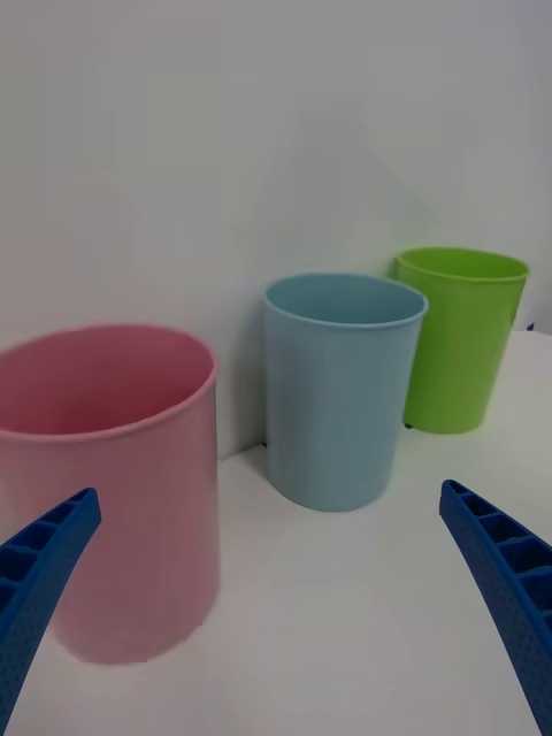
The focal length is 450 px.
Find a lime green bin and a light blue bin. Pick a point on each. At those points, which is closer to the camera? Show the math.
Lime green bin: pixel (461, 332), depth ≈ 55.5 cm
Light blue bin: pixel (338, 391), depth ≈ 42.0 cm
Compare the depths: 42.0 < 55.5
Closer to the camera: light blue bin
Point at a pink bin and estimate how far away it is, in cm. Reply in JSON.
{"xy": [108, 483], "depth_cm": 26.3}
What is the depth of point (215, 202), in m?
0.440
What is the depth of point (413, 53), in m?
0.515
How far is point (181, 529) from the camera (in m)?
0.314
